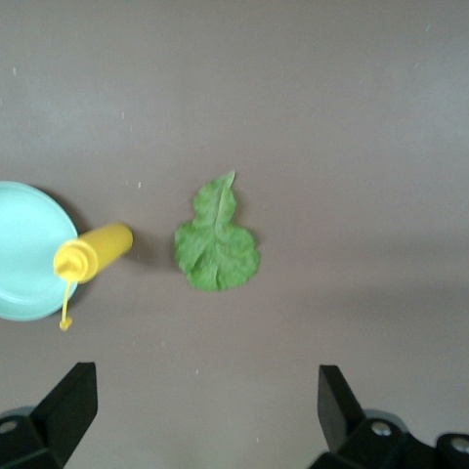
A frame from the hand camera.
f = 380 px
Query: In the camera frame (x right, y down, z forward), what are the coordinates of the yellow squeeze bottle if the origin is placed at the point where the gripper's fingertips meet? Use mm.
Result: (-147, -40, 237)
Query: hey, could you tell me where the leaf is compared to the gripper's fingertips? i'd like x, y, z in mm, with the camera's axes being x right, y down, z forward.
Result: (-16, -31, 372)
